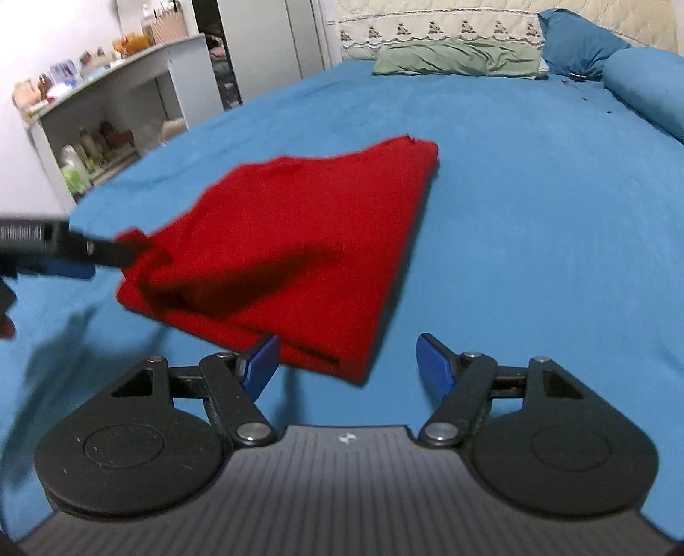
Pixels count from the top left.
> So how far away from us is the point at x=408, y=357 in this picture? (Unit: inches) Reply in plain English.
It's 5.3 inches away.
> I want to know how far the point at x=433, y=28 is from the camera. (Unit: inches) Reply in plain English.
It's roughly 43.1 inches from the lens.
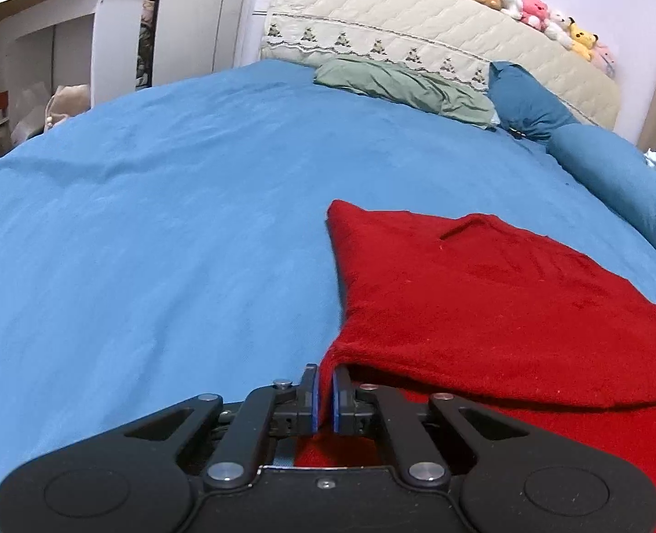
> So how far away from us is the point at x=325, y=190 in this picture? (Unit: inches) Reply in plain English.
It's 12.4 inches away.
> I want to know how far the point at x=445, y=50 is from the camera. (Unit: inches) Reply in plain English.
It's roughly 47.5 inches from the lens.
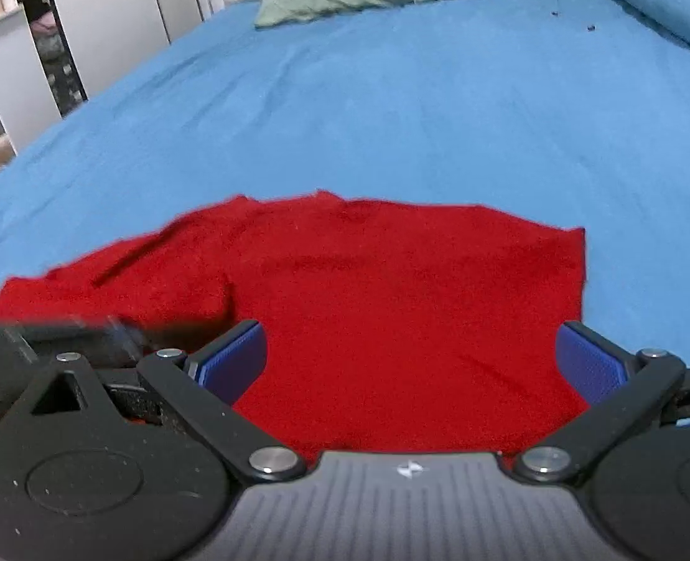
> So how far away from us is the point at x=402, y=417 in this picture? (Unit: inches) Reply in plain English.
It's 7.8 inches away.
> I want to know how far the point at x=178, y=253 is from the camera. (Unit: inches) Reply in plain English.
It's roughly 13.6 inches from the lens.
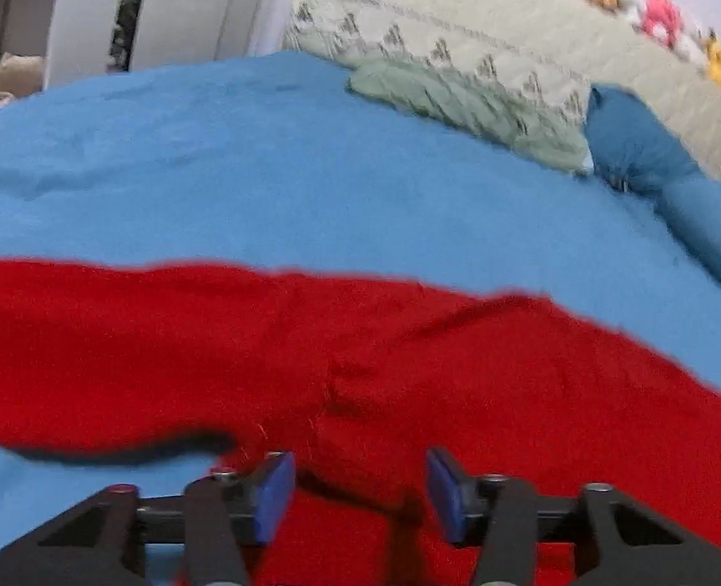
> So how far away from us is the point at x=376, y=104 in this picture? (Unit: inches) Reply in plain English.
It's 39.1 inches away.
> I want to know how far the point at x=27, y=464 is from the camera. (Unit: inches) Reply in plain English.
It's roughly 5.0 inches from the lens.
